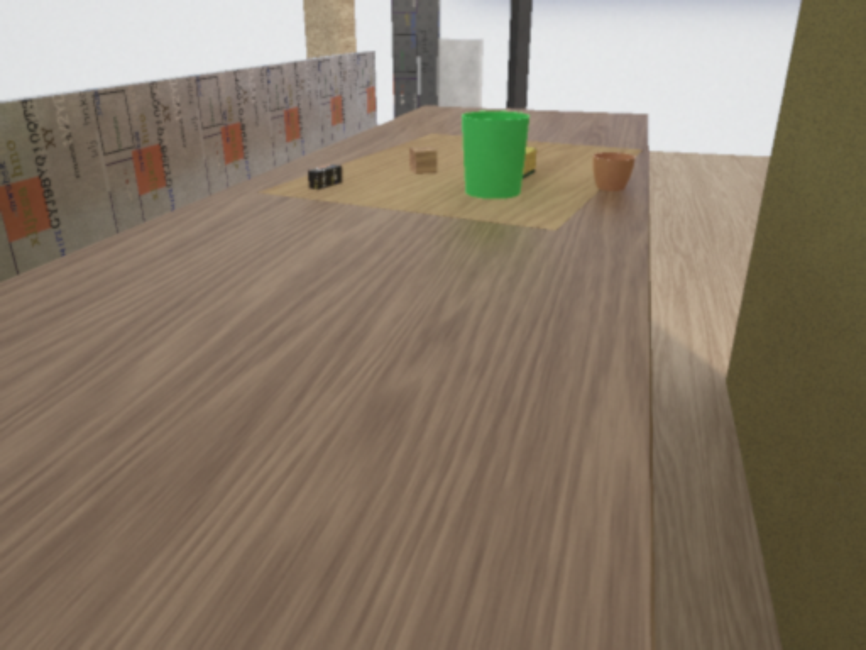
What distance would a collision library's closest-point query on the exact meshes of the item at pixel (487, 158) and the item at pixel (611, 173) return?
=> 0.10m
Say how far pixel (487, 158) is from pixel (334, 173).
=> 0.23m
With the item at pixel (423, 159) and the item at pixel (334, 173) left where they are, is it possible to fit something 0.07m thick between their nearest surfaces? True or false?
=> true
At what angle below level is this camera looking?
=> 24°
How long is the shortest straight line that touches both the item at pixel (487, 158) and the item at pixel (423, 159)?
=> 0.11m
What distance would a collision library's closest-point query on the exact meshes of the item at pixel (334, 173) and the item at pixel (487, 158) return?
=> 0.18m
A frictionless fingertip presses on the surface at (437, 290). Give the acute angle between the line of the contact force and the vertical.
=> 0°
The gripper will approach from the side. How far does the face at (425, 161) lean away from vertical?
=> 0°
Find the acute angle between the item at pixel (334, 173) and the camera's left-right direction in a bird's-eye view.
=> 56°
